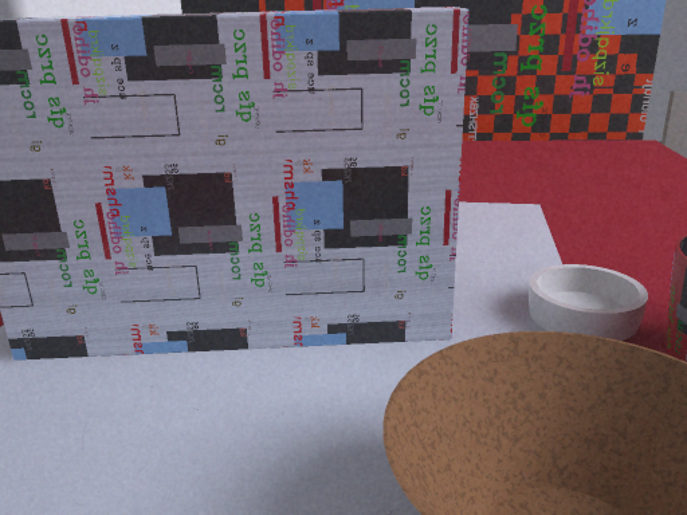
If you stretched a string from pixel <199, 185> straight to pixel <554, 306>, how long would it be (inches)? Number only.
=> 7.8
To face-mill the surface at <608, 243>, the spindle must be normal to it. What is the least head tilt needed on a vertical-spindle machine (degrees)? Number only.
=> 0
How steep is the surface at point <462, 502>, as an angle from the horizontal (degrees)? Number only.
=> 55
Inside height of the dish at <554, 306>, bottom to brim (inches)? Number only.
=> 0.6
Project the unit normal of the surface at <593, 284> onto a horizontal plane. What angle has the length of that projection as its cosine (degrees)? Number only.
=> 6
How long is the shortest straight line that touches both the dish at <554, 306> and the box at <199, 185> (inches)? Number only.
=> 2.0
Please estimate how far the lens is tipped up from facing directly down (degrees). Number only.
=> 67
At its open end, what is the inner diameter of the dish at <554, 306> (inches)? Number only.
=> 2.2
